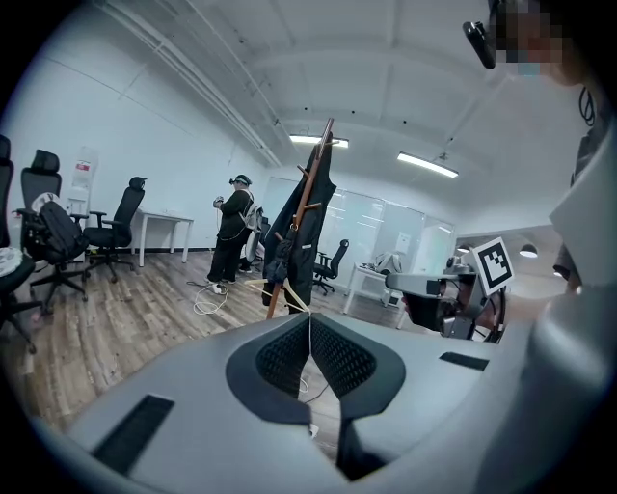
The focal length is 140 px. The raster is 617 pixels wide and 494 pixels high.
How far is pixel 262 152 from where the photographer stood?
3.388 metres

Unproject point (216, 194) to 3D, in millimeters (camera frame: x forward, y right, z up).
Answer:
(2893, -2125, 1151)

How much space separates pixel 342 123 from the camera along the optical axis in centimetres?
266.0

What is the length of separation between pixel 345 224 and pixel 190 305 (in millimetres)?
3474

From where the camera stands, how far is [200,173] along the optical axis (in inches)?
91.03

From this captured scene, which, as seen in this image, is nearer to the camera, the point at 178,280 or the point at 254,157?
the point at 178,280

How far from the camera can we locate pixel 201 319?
3.682 feet

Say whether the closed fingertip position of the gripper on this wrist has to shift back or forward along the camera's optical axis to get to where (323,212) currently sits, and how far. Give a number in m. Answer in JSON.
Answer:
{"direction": "forward", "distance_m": 0.716}

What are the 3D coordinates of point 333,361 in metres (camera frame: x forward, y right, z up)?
(0.081, 0.016, -0.077)

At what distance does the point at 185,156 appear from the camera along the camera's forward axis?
189.0cm

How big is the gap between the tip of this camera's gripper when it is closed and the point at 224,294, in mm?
2035

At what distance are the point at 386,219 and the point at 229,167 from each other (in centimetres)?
407.1

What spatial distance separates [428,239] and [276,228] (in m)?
4.080

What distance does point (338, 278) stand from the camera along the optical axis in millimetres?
3638

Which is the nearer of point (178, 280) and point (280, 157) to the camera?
point (178, 280)

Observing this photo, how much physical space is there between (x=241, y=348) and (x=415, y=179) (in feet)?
15.394

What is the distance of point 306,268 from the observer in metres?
0.795

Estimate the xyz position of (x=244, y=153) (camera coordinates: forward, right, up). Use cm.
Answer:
(323.6, -169.3, 236.6)

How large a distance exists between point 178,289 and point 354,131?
4.400 metres

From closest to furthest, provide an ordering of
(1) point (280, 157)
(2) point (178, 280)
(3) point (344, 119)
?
(2) point (178, 280) < (3) point (344, 119) < (1) point (280, 157)

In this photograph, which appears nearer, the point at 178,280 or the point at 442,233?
the point at 178,280

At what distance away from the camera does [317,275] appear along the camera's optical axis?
3.243m

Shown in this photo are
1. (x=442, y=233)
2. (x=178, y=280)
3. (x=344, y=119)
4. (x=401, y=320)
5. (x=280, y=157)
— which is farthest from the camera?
(x=280, y=157)

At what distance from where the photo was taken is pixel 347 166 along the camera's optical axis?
12.085 feet

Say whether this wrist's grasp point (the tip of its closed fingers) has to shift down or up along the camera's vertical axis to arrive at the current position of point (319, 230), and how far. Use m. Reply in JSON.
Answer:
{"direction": "up", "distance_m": 0.139}

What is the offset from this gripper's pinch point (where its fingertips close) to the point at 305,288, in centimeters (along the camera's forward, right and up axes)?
(70.7, -3.4, -20.2)

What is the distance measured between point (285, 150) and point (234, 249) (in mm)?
3648
